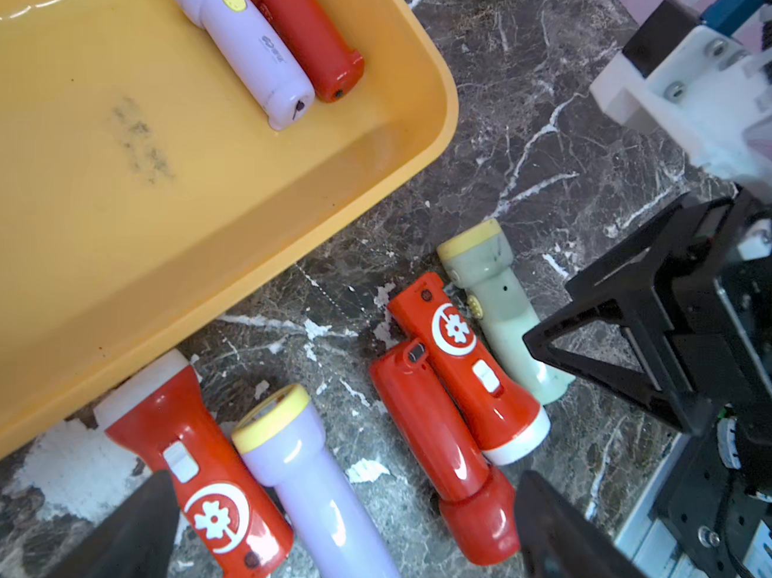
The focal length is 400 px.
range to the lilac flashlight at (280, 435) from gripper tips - 112 millimeters
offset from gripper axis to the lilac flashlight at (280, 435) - 33 millimeters to the left and 73 millimeters down
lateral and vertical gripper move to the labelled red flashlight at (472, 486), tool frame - 72 millimeters to the right and 120 millimeters down
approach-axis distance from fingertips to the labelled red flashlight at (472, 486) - 86 millimeters
